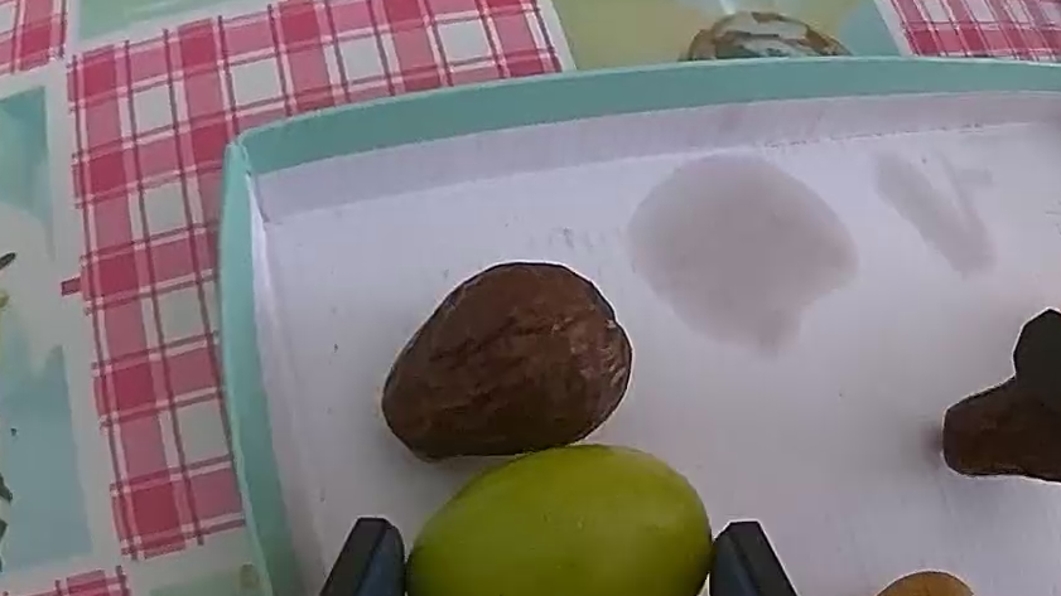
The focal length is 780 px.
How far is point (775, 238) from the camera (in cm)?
18.4
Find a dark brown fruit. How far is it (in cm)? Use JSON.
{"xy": [524, 358], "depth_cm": 13.1}
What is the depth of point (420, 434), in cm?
13.5
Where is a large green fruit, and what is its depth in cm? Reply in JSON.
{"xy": [567, 557], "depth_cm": 11.0}
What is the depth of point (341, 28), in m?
0.178
